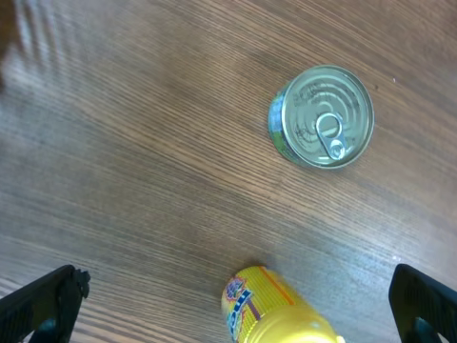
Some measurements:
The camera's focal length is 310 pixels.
[request] In tool terms, how much left/right and up/down until the tool tip points at the can at x=324, y=116?
[reply] Translate 6.5 centimeters right and 0.9 centimeters up.
[request] What left-right and up-down translation of the end effector aligns it with the yellow bottle at x=270, y=310, leaving depth alone?
[reply] Adjust 2.1 centimeters right and 8.3 centimeters down.
[request] Suppose you drive the end effector forward by 40 centimeters. Would you still come up short of the can at x=324, y=116? Reply YES or NO.
[reply] NO
